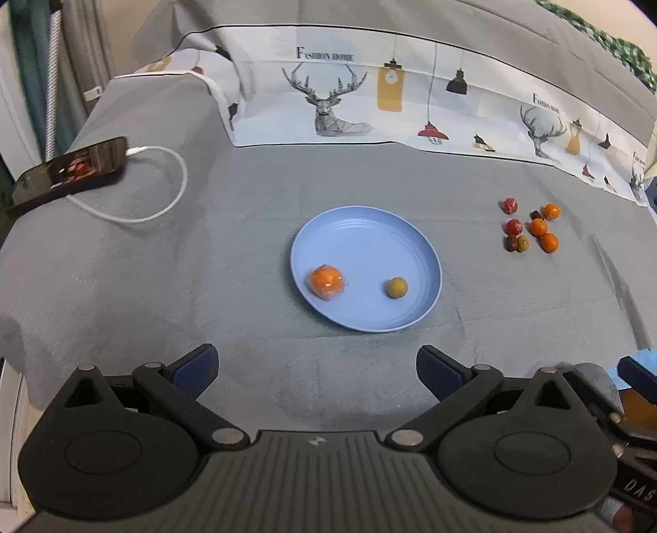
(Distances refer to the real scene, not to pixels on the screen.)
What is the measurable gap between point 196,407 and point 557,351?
0.486 metres

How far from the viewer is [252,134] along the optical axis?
1.860ft

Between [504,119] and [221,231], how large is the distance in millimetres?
748

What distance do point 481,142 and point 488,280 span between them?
0.430 meters

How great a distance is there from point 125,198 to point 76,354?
16.3 cm

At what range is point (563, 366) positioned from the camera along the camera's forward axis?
33.0cm

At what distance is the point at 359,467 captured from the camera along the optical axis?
51mm

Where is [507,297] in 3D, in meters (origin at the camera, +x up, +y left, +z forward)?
(-0.037, -0.282, 0.397)

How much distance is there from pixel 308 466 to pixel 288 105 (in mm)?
679

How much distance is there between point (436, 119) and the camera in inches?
24.98

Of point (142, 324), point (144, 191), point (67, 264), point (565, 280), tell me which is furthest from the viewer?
point (565, 280)

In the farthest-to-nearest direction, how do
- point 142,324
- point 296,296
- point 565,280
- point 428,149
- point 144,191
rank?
1. point 428,149
2. point 565,280
3. point 296,296
4. point 144,191
5. point 142,324

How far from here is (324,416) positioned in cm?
29.9

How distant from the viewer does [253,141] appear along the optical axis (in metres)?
0.560

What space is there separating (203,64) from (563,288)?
77.8 centimetres

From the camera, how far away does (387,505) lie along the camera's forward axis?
41 mm

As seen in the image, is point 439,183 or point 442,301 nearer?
point 442,301

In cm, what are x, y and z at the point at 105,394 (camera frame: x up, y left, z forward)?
(-3.5, 6.2, 6.7)

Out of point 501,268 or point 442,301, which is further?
point 501,268

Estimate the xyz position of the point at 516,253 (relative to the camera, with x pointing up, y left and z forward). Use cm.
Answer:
(3.3, -34.1, 45.1)

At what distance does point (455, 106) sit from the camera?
0.617 m

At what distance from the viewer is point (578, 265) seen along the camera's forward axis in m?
0.444

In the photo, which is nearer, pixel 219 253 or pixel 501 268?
pixel 219 253
